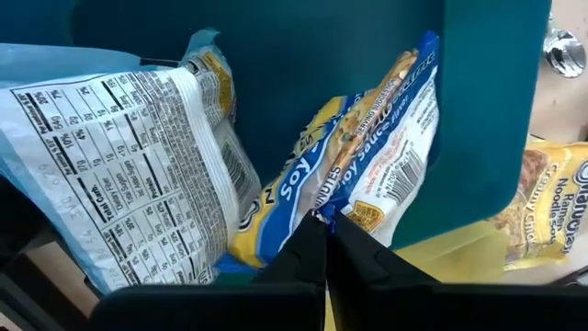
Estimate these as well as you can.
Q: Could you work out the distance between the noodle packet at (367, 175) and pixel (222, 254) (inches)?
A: Roughly 3.4 in in a straight line.
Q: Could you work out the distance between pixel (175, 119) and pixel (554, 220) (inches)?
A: Roughly 12.8 in in a straight line.
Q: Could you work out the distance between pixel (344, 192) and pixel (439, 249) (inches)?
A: Roughly 5.6 in in a straight line.
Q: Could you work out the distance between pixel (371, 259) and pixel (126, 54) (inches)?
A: Roughly 4.8 in in a straight line.
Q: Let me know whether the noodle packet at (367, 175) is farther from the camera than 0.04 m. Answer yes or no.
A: yes
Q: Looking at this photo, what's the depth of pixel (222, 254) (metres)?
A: Roughly 0.149 m.
